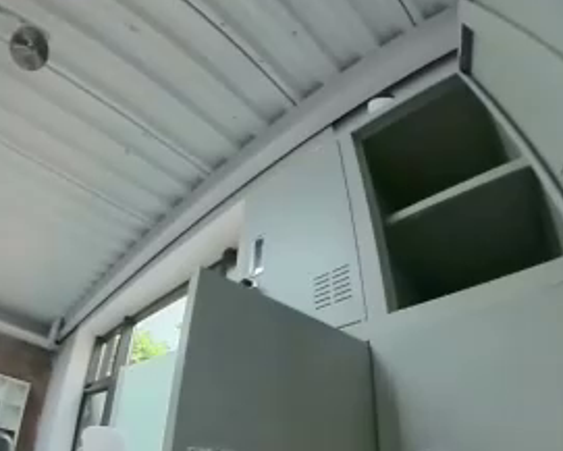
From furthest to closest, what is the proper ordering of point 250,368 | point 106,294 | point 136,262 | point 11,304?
point 11,304
point 106,294
point 136,262
point 250,368

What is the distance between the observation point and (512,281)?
29.6 centimetres

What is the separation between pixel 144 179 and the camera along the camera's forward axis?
213.6 cm

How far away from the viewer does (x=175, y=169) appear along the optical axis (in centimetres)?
209.4

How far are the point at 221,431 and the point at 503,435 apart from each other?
256 mm

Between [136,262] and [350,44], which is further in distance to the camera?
[136,262]

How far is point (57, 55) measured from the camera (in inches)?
57.17

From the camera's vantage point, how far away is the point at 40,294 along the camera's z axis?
319.8cm

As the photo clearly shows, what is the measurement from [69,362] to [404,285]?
13.035ft

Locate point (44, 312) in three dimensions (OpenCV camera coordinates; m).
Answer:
(-3.289, 1.032, 3.572)

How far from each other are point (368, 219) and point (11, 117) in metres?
2.284

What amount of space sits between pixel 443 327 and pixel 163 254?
2.325 m

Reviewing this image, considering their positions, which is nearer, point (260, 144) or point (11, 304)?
point (260, 144)

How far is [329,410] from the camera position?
0.895ft

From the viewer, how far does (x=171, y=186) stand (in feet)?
7.189

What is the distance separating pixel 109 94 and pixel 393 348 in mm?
1946

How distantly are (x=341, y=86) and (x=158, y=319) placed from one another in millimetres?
2383

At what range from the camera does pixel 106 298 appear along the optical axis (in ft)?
9.608

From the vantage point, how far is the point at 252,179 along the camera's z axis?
6.289 ft

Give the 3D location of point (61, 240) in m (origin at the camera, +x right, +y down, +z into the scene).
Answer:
(-2.001, 0.035, 2.538)

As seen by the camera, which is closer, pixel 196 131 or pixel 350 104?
pixel 350 104

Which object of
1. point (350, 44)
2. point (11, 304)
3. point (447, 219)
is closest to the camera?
point (447, 219)

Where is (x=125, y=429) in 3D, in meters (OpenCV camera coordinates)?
(-1.352, 1.680, 2.107)
